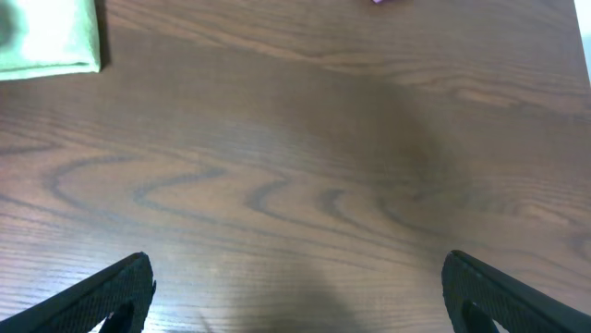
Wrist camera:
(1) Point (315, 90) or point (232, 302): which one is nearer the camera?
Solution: point (232, 302)
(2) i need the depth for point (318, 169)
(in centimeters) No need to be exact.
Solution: 40cm
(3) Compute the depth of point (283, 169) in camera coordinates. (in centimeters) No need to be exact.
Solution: 39cm
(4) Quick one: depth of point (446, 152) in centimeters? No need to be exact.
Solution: 44cm
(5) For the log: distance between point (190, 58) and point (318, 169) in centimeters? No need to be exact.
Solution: 23cm
